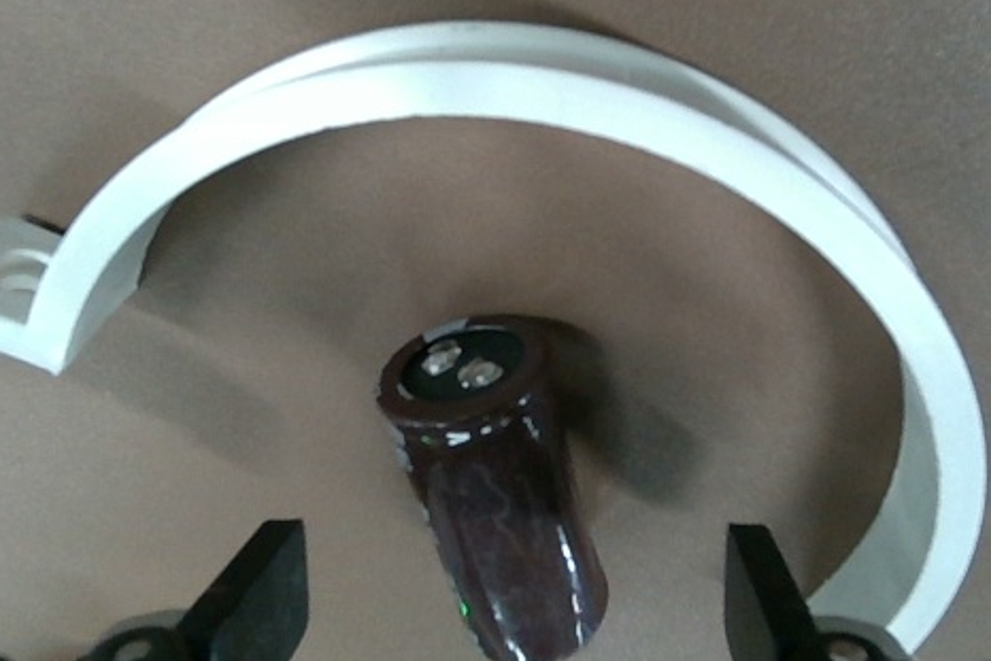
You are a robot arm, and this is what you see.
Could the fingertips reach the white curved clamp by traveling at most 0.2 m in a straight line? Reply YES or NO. YES.
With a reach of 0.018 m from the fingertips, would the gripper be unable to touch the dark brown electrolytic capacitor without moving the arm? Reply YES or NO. YES.
